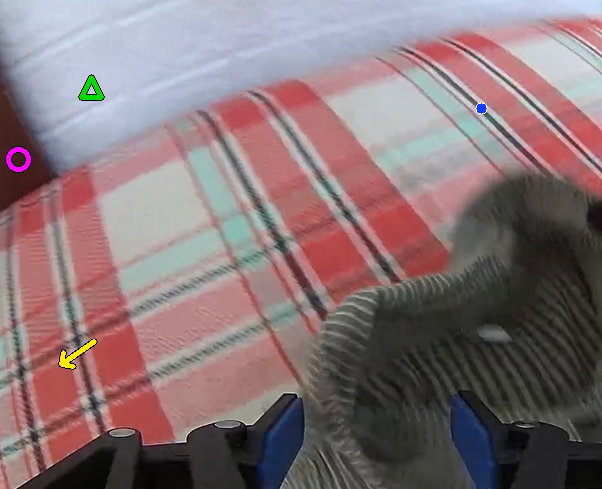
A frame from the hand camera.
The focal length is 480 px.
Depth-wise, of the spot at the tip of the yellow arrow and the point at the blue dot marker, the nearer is the spot at the tip of the yellow arrow.
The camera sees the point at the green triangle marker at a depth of 394 millimeters.
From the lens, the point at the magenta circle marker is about 386 millimeters away.
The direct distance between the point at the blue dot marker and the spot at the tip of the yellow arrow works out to 372 millimeters.
